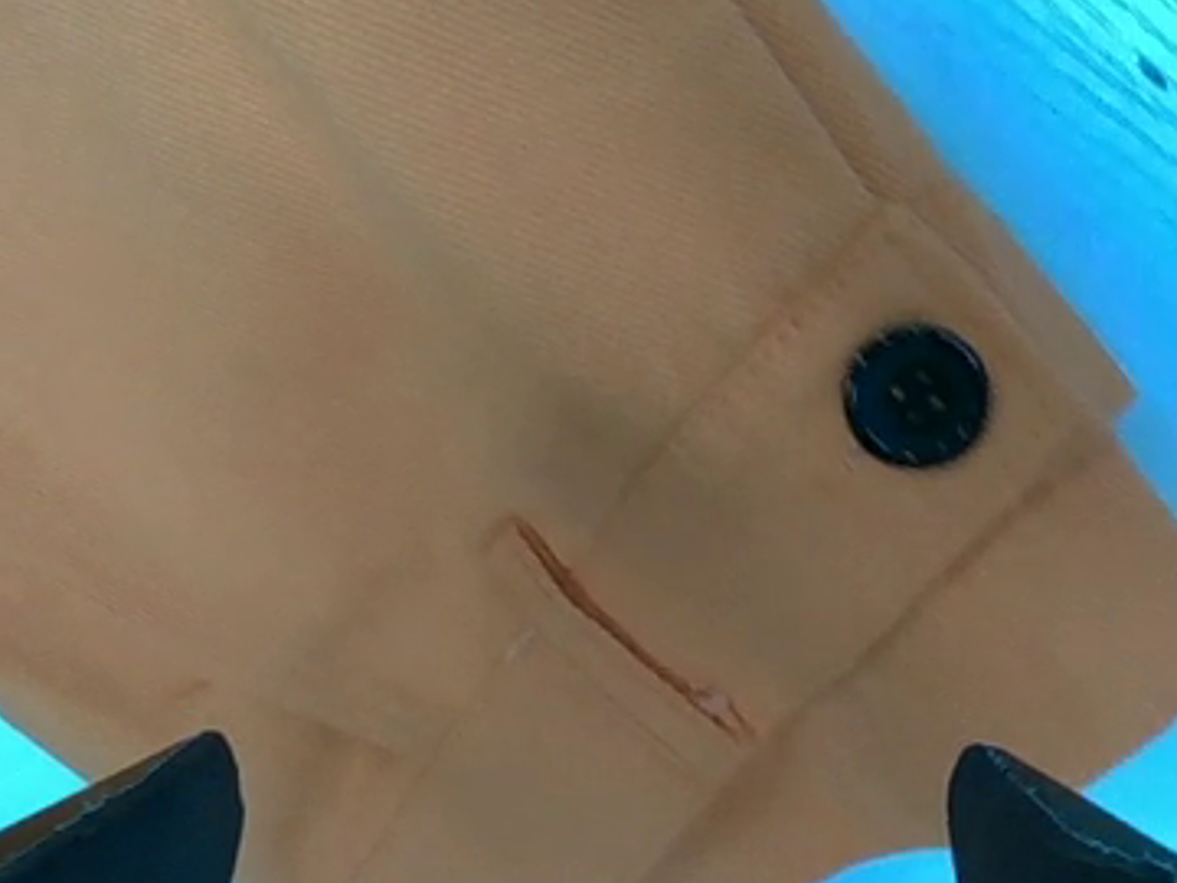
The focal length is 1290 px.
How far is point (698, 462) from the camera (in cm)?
19.1
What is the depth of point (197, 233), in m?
0.207
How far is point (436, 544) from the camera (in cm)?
22.2
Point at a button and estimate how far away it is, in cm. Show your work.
Position in the image: (913, 394)
Endpoints: (845, 397), (989, 397)
Apparent size = 989 - 845 = 144 px
True size ≈ 2.0 cm
Depth = focal length · true size / apparent size = 1290 · 2.0 / 144 = 17.9 cm
